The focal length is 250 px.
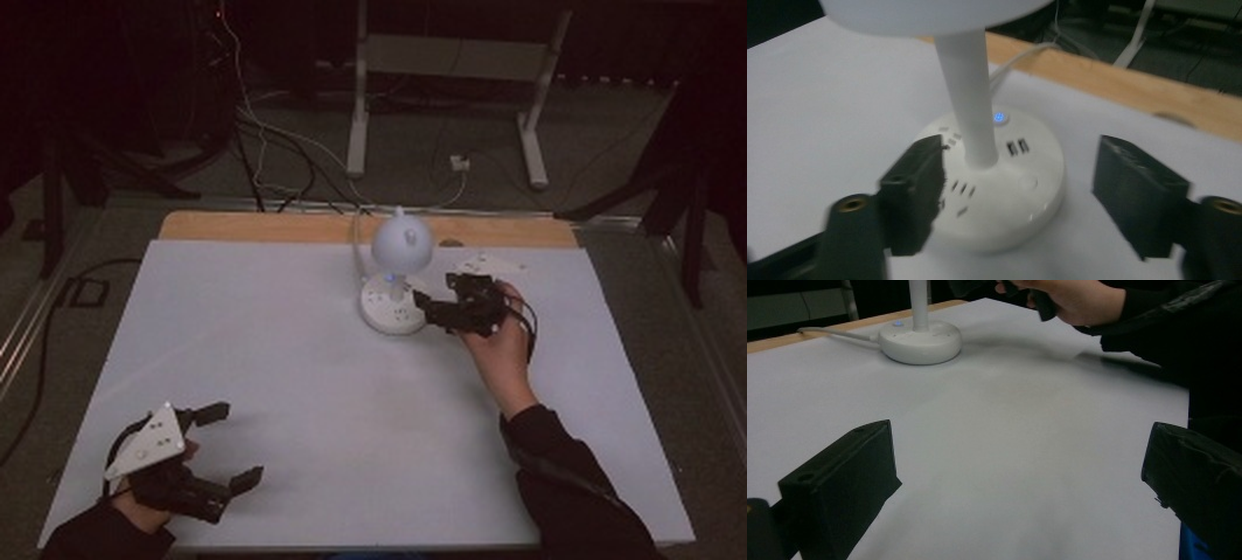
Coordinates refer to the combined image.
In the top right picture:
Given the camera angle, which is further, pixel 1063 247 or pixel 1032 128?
pixel 1032 128

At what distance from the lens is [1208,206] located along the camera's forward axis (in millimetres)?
63

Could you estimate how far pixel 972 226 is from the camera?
0.485 ft

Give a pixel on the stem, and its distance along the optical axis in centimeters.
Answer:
(969, 100), 13.0 centimeters

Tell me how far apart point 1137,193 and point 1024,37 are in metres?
1.730

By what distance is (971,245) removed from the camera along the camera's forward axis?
0.493 feet

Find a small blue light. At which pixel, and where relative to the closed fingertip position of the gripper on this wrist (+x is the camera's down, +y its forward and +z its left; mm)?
(999, 117), offset (-25, 92, 4)

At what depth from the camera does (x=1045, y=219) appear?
0.157 meters

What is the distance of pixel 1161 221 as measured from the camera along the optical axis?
0.066 m

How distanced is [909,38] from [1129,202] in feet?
1.247

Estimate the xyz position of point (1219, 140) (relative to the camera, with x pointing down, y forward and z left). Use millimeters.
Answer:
(1, 219, -195)

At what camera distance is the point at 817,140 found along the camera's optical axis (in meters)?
0.244

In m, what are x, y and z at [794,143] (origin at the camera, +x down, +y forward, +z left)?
(0.003, 0.244, 0.193)

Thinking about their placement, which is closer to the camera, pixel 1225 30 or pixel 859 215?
pixel 859 215

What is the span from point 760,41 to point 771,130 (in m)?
0.269

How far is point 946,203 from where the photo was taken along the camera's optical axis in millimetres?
159

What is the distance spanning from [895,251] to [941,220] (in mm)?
84

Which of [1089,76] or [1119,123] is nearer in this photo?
[1119,123]

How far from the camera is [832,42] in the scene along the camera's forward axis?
38.3cm
